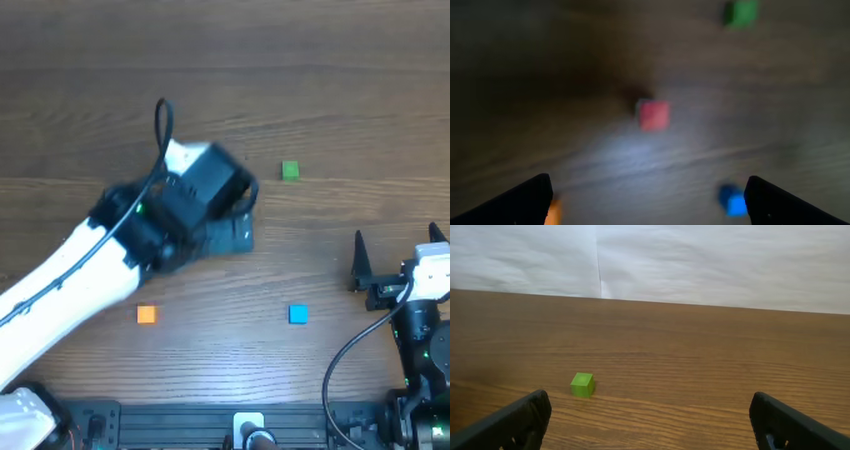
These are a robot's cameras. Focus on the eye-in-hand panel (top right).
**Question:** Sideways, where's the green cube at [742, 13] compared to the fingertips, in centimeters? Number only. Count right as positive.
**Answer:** +10.2

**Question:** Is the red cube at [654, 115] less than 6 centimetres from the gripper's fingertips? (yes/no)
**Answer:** no

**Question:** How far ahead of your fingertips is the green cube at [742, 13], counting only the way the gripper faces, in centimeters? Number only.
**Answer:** 20.5

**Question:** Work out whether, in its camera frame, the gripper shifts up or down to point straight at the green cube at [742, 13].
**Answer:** up

